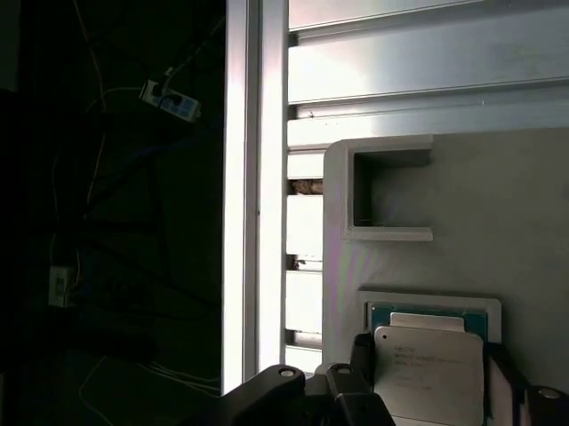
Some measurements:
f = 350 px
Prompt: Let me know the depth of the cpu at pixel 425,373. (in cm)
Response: About 13.3 centimetres.

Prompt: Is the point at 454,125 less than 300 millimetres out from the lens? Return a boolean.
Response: True

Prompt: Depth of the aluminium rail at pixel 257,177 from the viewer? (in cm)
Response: About 14.1 centimetres.

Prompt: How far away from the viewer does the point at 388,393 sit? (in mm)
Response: About 136 millimetres.

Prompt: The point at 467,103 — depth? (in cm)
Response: About 12.6 centimetres.

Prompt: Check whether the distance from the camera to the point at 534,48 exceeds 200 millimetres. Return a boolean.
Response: False

